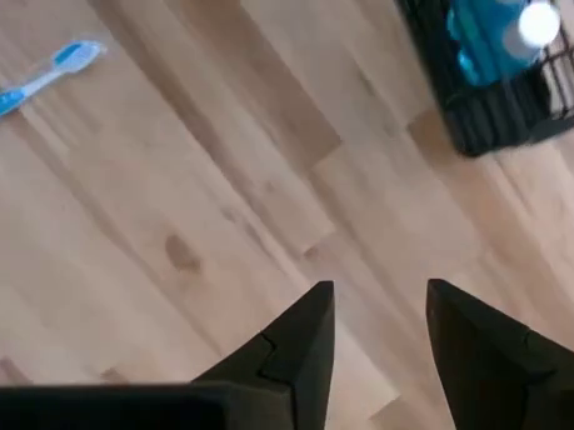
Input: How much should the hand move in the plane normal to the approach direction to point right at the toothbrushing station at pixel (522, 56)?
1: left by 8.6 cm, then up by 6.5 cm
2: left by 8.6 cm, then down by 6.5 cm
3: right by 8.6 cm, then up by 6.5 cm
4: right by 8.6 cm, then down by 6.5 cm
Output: 3
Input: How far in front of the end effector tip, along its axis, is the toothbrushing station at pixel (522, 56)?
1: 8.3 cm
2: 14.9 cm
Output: 2
